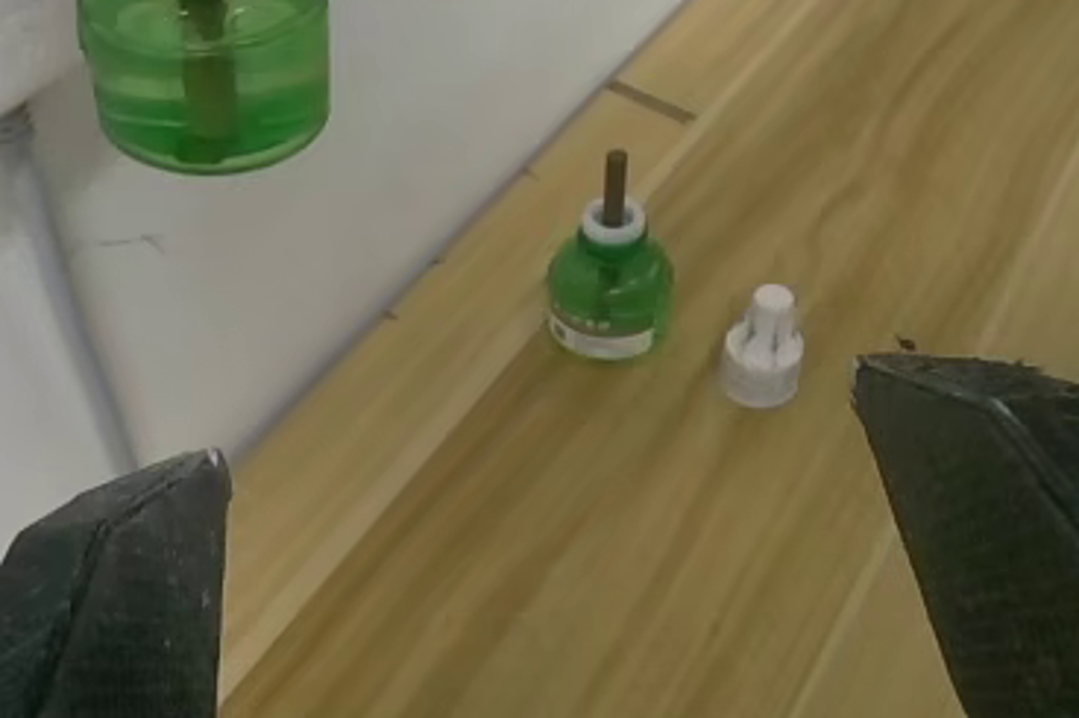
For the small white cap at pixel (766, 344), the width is 1.1 inches.
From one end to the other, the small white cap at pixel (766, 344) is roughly 1.7 inches.
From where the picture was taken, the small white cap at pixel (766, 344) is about 16.1 inches away.
